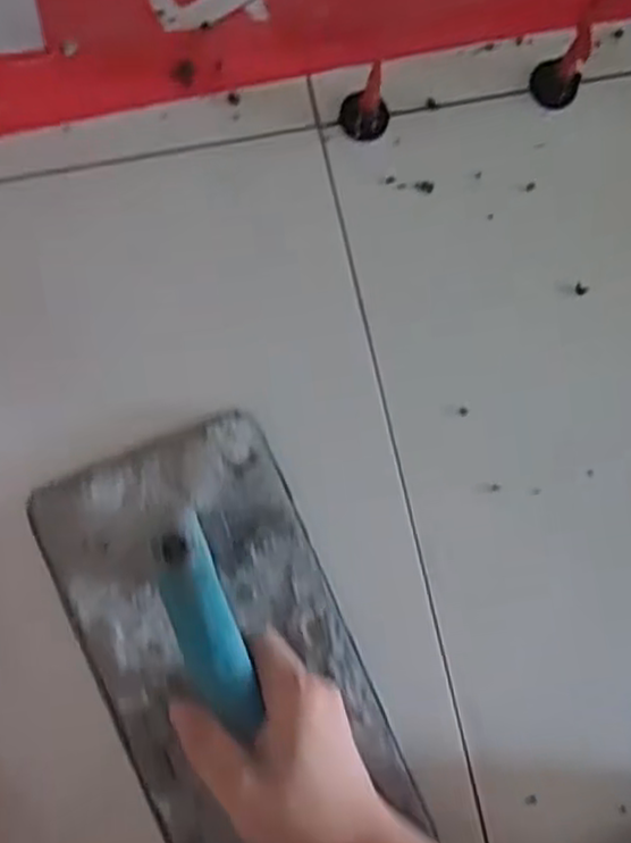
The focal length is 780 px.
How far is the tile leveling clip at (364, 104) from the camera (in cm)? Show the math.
Endpoints: (373, 63), (373, 142)
Actual size ≈ 4.7 cm
Size in pixels = 142 − 63 = 79 px
Distance from the camera = focal length × actual size ÷ size in pixels = 780 × 4.7 ÷ 79 = 46.4 cm
